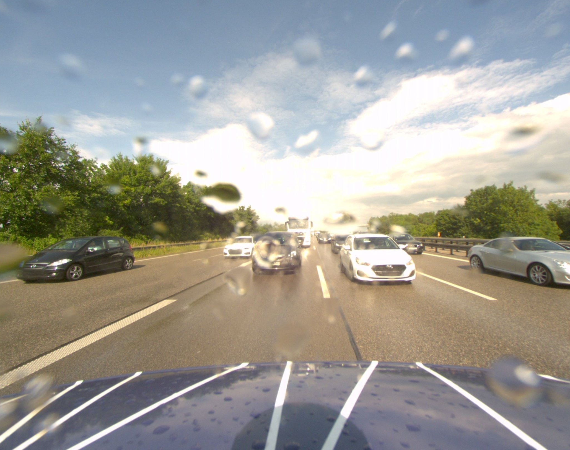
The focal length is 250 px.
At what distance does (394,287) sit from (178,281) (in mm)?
7218

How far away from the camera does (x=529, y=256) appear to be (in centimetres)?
724

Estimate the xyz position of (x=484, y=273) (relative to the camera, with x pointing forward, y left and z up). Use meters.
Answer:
(9.12, -7.41, -1.81)

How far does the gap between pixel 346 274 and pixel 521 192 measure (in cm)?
5045

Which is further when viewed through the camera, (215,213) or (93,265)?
(215,213)

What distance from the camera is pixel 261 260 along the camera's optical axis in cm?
900

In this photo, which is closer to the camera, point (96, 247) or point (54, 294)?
point (54, 294)

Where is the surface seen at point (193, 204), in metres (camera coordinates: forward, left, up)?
(35.92, 12.90, 2.78)

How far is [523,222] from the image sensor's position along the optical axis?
4750 cm

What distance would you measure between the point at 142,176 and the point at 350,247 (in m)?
22.5

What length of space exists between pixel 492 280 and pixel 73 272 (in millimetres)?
14175

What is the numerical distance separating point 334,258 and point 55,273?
13151 millimetres

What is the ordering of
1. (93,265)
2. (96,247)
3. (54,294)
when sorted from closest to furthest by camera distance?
(54,294) < (93,265) < (96,247)

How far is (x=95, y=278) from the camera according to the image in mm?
10082

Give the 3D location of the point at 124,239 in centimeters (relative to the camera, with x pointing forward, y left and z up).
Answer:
(2068, 1298, -118)

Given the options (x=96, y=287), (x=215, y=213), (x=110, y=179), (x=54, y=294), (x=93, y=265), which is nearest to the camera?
(x=54, y=294)

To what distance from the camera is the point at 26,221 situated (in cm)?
1617

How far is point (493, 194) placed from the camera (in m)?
48.8

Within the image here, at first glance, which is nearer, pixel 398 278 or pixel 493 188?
pixel 398 278

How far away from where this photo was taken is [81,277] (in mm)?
9025

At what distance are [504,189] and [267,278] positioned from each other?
54735 millimetres

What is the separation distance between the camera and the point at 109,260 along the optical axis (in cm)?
1031

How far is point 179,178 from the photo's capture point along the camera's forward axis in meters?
28.4
